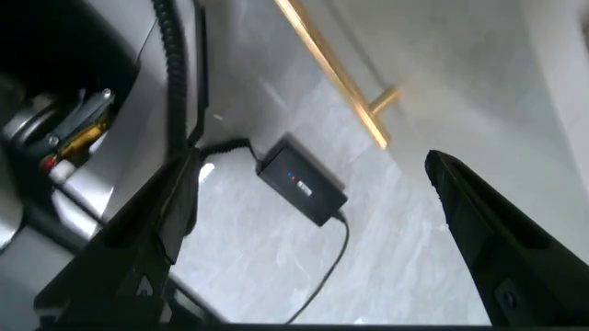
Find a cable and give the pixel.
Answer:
[335, 261]

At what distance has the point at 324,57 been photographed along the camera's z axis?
0.632 feet

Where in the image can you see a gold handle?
(336, 74)
